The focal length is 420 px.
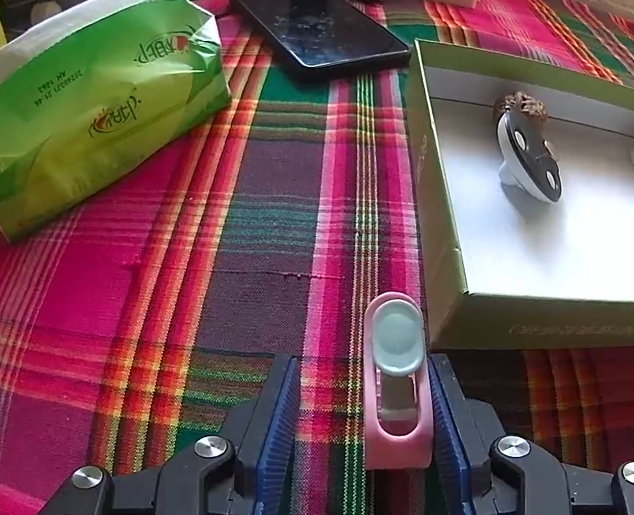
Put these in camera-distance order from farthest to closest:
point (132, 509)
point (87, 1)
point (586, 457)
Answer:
point (87, 1), point (586, 457), point (132, 509)

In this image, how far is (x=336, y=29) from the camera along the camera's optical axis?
243 mm

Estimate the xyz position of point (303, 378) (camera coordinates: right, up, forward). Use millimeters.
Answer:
(-5, -38, 129)

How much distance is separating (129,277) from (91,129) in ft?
0.221

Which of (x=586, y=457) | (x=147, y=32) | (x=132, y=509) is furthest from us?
(x=147, y=32)

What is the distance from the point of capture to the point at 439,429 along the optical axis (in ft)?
0.296

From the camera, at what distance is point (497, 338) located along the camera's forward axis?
0.395ft

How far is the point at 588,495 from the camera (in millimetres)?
60

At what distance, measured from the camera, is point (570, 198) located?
0.564 feet

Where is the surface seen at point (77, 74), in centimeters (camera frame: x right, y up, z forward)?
(-11.4, 8.4, 16.0)

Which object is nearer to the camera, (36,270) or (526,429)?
(526,429)

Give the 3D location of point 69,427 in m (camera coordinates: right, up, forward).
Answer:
(-0.085, -0.056, 0.115)

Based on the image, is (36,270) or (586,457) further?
(36,270)

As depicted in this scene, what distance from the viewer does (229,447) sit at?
0.260 feet

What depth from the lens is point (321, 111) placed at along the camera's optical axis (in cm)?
20.5

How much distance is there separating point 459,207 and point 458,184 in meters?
0.014

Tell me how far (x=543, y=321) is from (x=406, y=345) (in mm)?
43

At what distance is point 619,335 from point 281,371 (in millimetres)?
115

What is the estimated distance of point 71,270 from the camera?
15.0 cm

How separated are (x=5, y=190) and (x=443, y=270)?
0.169 m

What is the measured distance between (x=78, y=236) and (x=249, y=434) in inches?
4.89

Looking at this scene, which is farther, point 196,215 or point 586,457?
point 196,215

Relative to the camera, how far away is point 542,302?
0.331ft
